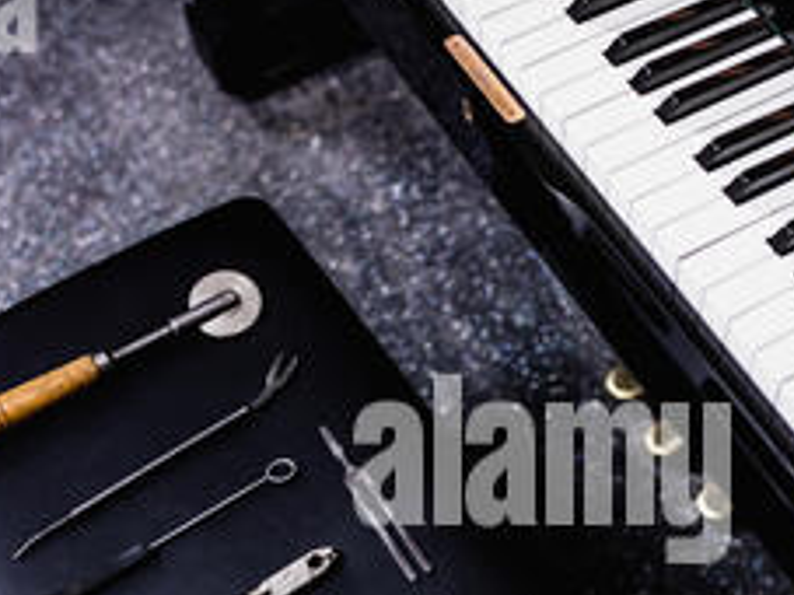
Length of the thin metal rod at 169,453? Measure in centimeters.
21.7 cm
